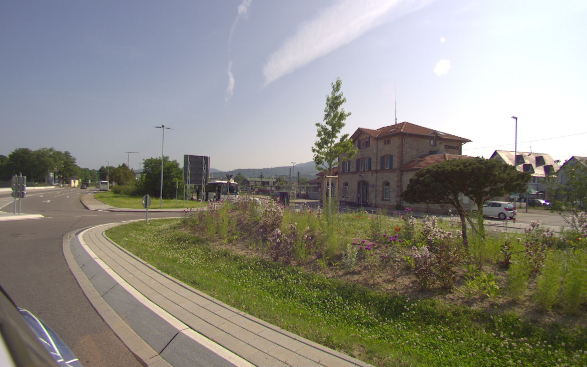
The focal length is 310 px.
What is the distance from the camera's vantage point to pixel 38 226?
50.3ft

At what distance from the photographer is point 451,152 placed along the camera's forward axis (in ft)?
123

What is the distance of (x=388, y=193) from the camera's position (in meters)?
36.2

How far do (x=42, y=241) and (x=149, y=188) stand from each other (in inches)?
1742

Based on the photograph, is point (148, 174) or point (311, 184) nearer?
point (148, 174)

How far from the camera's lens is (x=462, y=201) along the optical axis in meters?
6.89

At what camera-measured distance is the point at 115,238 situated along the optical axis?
29.3 ft

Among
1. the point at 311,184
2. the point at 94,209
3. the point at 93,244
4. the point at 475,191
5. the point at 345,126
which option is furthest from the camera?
the point at 311,184

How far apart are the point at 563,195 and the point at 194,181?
35.1 meters

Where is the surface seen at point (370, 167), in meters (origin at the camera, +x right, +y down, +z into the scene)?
(10.57, -1.91, 39.37)

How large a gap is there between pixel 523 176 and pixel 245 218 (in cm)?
749

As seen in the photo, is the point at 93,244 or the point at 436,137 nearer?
the point at 93,244

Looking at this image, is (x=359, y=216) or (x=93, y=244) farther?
(x=359, y=216)

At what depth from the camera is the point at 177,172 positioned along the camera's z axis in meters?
49.1

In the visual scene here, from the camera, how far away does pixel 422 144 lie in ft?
118

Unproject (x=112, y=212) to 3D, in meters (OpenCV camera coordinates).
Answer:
(-16.32, 2.72, 28.25)

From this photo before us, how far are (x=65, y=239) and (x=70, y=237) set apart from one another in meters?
0.74

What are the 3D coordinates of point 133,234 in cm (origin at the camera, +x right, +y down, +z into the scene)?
(-563, 183, 1104)

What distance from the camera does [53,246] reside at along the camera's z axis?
842 cm

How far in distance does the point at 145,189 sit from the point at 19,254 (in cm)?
4611

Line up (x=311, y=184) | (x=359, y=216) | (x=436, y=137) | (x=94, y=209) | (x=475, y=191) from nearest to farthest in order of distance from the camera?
(x=475, y=191)
(x=359, y=216)
(x=94, y=209)
(x=436, y=137)
(x=311, y=184)

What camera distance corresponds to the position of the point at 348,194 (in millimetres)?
44328

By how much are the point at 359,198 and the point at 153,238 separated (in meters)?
33.9
